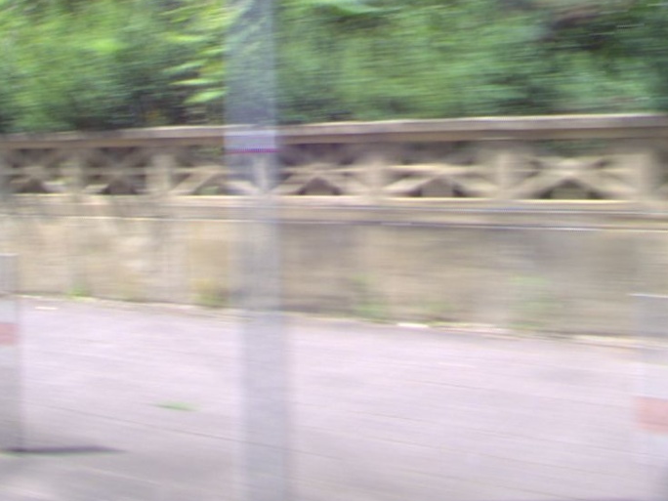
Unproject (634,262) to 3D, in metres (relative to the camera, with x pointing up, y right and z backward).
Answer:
(-0.06, 1.89, -6.16)

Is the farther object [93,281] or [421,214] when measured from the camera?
[93,281]

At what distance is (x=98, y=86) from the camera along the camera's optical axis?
7.89m

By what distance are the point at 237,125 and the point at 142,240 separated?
1.22 m

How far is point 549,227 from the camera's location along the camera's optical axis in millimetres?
6369

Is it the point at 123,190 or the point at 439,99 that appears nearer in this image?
the point at 439,99

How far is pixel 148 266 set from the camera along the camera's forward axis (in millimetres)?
7818

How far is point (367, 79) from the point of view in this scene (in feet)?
23.6

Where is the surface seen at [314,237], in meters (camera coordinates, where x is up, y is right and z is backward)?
(0.09, -0.14, -7.11)

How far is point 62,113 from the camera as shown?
8.18 m

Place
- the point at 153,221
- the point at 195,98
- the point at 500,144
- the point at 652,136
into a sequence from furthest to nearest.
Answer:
the point at 195,98 > the point at 153,221 > the point at 500,144 > the point at 652,136

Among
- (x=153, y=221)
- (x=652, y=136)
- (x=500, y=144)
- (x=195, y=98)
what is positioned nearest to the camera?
(x=652, y=136)

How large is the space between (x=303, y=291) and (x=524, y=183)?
184cm

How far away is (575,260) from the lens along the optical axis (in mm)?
6288

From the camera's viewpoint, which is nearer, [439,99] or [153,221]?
[439,99]

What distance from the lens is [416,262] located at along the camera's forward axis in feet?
22.3

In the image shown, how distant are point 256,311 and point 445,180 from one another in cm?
175

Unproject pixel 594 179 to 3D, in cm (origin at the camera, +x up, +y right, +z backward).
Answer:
(45, 168, -624)

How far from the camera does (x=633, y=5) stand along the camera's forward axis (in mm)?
7701

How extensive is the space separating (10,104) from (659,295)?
5.66 metres

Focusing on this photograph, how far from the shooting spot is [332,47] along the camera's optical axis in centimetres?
808

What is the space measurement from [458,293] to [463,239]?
36 centimetres

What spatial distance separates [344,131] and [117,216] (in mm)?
2190
